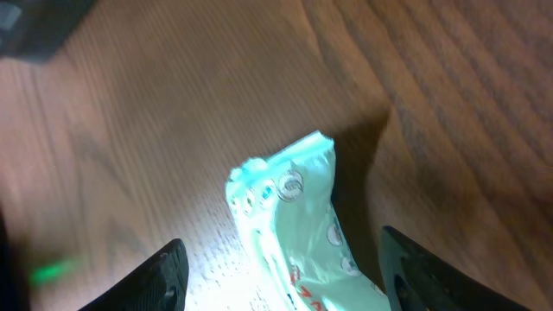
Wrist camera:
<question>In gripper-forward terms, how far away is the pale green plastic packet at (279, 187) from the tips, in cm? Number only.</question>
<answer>2</answer>
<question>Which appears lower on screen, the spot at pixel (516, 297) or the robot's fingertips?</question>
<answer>the spot at pixel (516, 297)</answer>
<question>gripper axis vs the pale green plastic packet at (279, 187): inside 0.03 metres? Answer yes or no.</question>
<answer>yes</answer>
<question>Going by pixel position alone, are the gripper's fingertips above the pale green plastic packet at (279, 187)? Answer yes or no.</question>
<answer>no</answer>
